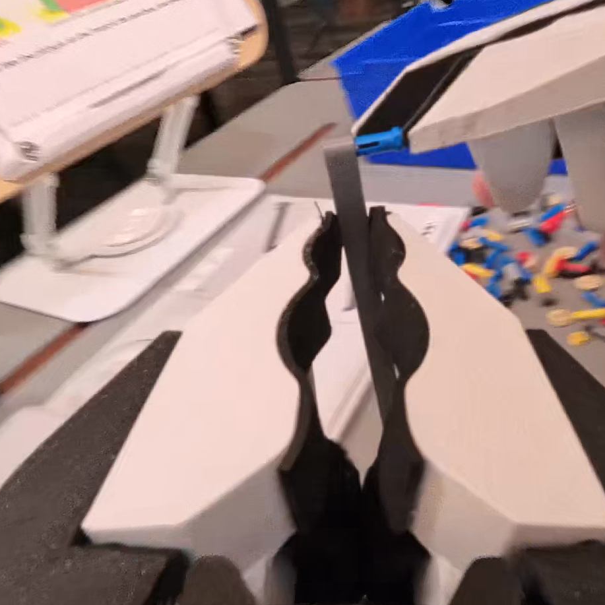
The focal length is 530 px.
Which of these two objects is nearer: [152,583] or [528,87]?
[152,583]

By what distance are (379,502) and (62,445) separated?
18.4cm

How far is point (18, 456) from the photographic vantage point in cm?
31.5

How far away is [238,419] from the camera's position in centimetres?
8.1

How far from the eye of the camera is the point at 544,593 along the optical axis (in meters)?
0.058

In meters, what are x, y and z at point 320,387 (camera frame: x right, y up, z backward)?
(0.011, -0.047, -0.302)

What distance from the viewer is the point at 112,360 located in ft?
1.214

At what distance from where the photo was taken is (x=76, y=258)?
19.70 inches

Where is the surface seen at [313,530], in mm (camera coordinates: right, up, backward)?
(6, -97, -232)

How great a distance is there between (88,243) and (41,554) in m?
0.488

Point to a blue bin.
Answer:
[384, 61]

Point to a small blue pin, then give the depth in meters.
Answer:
(381, 140), 0.128 meters

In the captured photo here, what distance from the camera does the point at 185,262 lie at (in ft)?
1.519

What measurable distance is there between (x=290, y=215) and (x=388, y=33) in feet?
0.729

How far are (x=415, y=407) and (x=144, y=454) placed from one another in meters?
0.039

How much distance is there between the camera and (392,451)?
78mm

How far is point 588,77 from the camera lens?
10.7 centimetres

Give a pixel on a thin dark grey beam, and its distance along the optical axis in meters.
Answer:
(346,192), 0.132 meters
